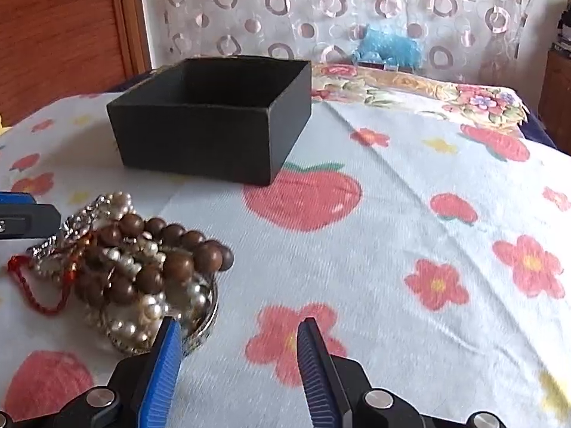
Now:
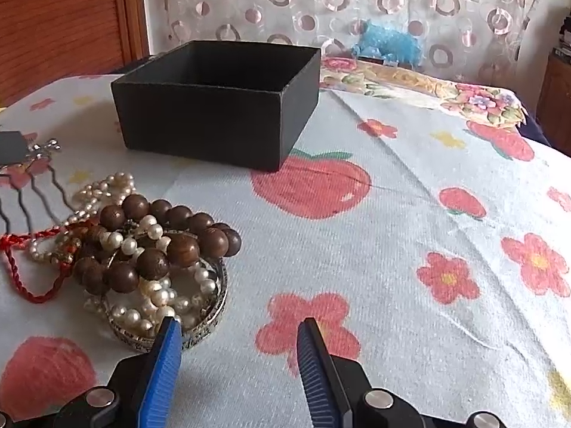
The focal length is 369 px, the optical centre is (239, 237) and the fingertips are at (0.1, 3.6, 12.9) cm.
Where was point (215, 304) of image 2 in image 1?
[206, 316]
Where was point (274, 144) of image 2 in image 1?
[264, 159]
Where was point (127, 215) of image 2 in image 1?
[123, 234]
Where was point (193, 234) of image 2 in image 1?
[187, 250]
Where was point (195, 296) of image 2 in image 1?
[188, 309]
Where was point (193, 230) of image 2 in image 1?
[187, 246]
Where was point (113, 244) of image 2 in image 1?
[111, 261]
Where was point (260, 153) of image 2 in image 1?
[251, 169]
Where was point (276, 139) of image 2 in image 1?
[266, 154]
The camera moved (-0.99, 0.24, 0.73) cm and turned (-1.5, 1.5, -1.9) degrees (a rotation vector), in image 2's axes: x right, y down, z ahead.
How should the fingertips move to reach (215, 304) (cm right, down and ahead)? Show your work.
Match in image 1: (206, 316)
Lens distortion: small
Corrected for the turn = (206, 316) rotated by (1.5, -1.5, 1.9) degrees = (194, 305)
Shift in x = 194 - 215 = -21 px
Pixels from centre = 194 - 239 = -45 px
Depth = (focal length * move right - pixels from centre * move ahead) / shift = (369 * (-0.99) - (-45) * 0.73) / (-21) = (-365.31 - (-32.85)) / (-21) = -332.46 / (-21) = 15.8 cm
Right of the camera = (x - centre x) * depth / focal length = (215 - 239) * 15.8 / 369 = -1.0 cm
Down from the camera = (y - centre y) * depth / focal length = (304 - 237) * 15.8 / 369 = 2.9 cm
Offset = (right, down, depth) - fingertips = (-1.0, 2.9, 15.8) - (0.1, 3.6, 12.9) = (-1.1, -0.7, 2.9) cm
Would the fingertips close on that exact spot? no
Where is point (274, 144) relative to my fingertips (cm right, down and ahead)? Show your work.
Match in image 1: (264, 159)
Lens distortion: small
Corrected for the turn = (264, 159) rotated by (1.5, -1.5, 1.9) degrees = (257, 150)
Shift in x = 257 - 274 = -17 px
Pixels from centre = 257 - 239 = 18 px
Depth = (focal length * move right - pixels from centre * move ahead) / shift = (369 * (-0.99) - 18 * 0.73) / (-17) = (-365.31 - 13.14) / (-17) = -378.45 / (-17) = 22.3 cm
Right of the camera ~ 2.2 cm
Down from the camera ~ -5.8 cm
Offset = (right, down, depth) - fingertips = (2.2, -5.8, 22.3) - (0.1, 3.6, 12.9) = (2.1, -9.4, 9.4) cm
Would the fingertips close on that exact spot? no
